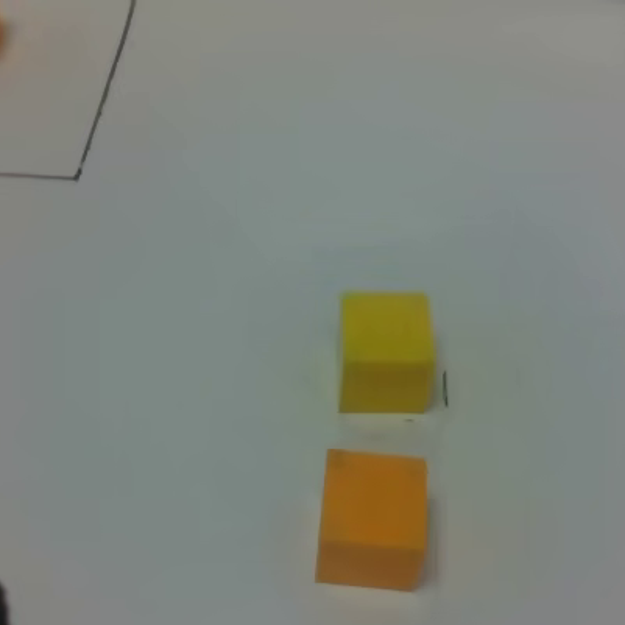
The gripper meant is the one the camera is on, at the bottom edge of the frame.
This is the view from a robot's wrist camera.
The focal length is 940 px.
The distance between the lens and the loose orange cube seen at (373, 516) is fourteen inches.
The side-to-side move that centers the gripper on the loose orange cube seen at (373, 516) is one inch to the right.
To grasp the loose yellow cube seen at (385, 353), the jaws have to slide right.
